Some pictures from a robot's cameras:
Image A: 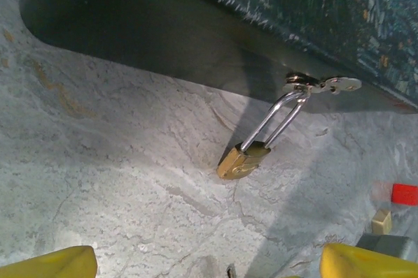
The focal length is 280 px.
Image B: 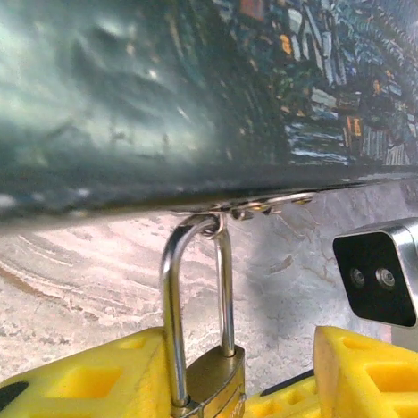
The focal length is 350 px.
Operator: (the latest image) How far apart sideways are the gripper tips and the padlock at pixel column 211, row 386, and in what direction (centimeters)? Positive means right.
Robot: -0.7
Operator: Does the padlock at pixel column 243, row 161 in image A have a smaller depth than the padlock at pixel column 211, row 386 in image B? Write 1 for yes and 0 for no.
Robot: 0
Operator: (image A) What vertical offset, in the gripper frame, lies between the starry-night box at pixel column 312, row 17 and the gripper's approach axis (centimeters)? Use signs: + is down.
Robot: -7.4
